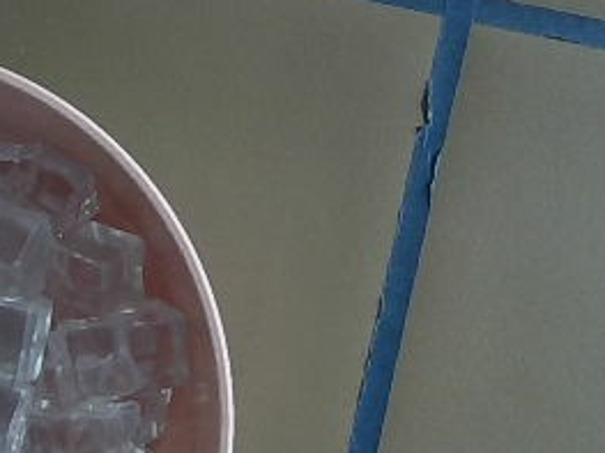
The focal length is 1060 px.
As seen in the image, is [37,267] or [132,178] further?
[37,267]

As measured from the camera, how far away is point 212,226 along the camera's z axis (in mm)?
374

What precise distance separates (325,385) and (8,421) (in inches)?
4.39

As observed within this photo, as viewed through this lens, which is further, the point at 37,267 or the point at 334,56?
the point at 334,56

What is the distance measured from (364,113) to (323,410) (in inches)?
4.13

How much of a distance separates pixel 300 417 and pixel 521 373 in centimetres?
7.8

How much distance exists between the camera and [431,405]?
372mm

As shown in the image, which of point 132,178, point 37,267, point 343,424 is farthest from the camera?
point 343,424

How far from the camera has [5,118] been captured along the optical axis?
0.310m

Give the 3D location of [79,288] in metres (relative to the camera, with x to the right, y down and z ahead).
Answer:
(-0.068, 0.019, 0.322)

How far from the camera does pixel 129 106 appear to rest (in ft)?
1.230

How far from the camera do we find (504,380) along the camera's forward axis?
37.3cm

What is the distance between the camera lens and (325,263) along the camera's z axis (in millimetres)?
373

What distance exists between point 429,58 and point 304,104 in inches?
1.83

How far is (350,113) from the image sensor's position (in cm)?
37.5

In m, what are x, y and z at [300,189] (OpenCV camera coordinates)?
(-0.001, -0.013, 0.374)

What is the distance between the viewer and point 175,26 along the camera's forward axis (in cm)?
37.6

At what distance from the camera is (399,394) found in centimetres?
37.2

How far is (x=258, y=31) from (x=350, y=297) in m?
0.100

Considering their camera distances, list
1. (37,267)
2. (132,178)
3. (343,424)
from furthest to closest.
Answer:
(343,424), (37,267), (132,178)

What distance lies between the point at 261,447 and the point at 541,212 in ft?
0.419

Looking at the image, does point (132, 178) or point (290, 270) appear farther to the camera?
point (290, 270)

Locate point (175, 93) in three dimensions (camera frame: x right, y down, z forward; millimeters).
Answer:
(-45, -47, 375)
